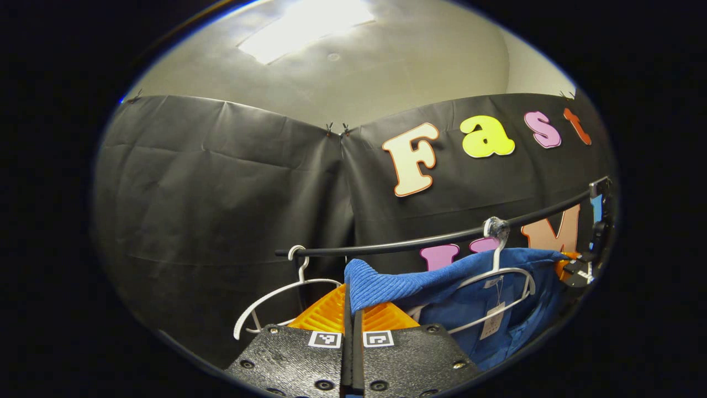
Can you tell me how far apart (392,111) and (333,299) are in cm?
118.6

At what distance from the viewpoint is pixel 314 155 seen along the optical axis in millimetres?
779

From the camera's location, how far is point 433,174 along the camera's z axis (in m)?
0.640

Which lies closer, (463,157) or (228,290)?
(228,290)

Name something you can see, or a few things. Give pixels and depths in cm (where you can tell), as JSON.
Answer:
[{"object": "black rail", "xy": [420, 241], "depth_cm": 23.9}, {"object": "blue ribbed garment", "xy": [397, 284]}, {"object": "empty white hanger", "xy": [263, 298]}]

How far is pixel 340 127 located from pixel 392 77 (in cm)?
84.7

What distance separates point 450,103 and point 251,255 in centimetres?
107.5

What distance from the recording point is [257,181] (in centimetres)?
51.9

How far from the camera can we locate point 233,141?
48.1 cm

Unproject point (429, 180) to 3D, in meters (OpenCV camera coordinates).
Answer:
(0.300, -0.093, 0.644)

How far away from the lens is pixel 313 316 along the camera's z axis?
81 millimetres

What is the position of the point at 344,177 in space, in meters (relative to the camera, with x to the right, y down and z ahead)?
(-0.044, -0.140, 0.890)

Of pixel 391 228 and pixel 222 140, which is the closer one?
pixel 222 140

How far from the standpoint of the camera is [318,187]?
725 mm

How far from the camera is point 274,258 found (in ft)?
1.548

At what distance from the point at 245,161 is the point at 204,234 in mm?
304

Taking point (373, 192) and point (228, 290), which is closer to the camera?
point (228, 290)

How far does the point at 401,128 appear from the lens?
2.555ft
